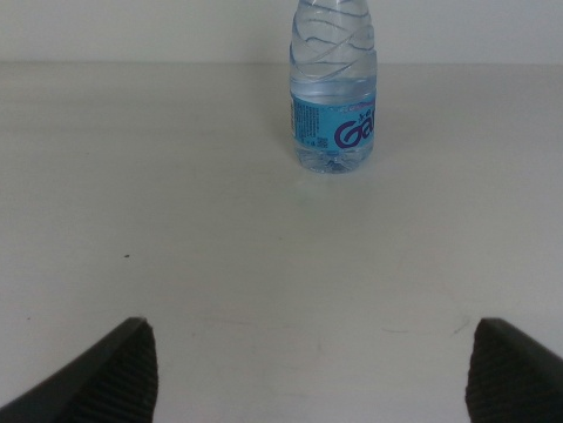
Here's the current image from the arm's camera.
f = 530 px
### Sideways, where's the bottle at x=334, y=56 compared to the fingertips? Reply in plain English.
With respect to the gripper tips, the lateral displacement of the bottle at x=334, y=56 is 2.7 centimetres to the right.

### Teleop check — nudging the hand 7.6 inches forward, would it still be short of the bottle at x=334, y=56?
yep

